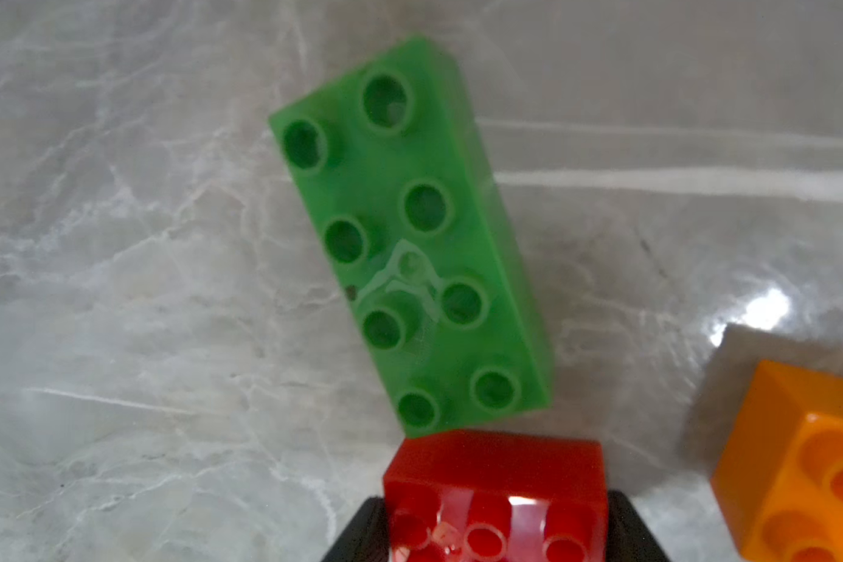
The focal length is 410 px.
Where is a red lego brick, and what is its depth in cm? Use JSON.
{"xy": [497, 508], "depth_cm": 8.7}
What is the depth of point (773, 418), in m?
0.077
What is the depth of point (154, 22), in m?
0.092
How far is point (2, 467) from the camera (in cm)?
15.2
